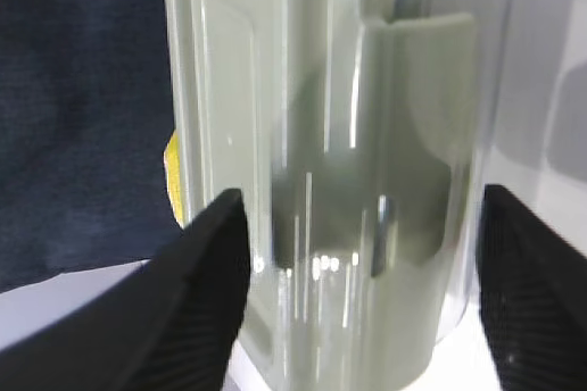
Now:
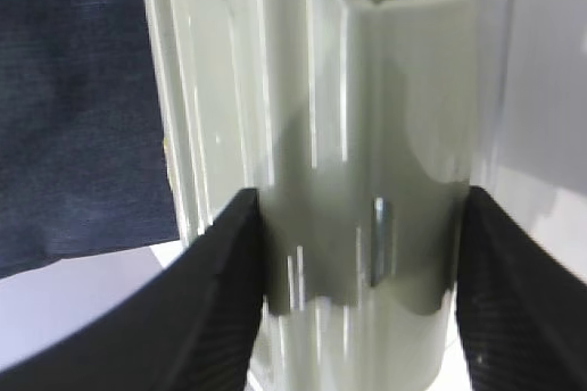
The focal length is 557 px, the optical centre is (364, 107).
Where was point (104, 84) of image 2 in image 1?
[104, 104]
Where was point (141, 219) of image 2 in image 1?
[138, 234]
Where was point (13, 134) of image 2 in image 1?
[18, 151]
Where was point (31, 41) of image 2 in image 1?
[36, 64]
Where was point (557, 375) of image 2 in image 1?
on the gripper
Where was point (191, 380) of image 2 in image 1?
on the gripper
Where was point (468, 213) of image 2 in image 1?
on the gripper
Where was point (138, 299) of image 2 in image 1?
on the gripper
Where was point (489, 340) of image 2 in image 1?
on the gripper
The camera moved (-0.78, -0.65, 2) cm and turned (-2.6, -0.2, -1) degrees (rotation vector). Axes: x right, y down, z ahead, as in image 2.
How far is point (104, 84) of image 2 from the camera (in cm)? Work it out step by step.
Same point in image 1: (104, 104)
Lens distortion: small
Without the rotation = (104, 104) rotated by (2.6, 0.2, 1) degrees = (106, 74)
Disparity in y = 74 - 84 = -10 px
Pixels from centre = 74 - 107 = -33 px
Depth = (focal length * move down - pixels from centre * move ahead) / disparity = (557 * (-0.65) - (-33) * 2) / (-10) = (-362.05 - (-66)) / (-10) = -296.05 / (-10) = 29.6 cm
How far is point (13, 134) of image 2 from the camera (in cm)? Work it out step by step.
Same point in image 1: (18, 151)
Lens distortion: small
Without the rotation = (18, 151) rotated by (2.6, 0.2, 1) degrees = (21, 120)
Disparity in y = 120 - 134 = -14 px
Pixels from centre = 120 - 107 = 13 px
Depth = (focal length * move down - pixels from centre * move ahead) / disparity = (557 * (-0.65) - 13 * 2) / (-14) = (-362.05 - 26) / (-14) = -388.05 / (-14) = 27.7 cm
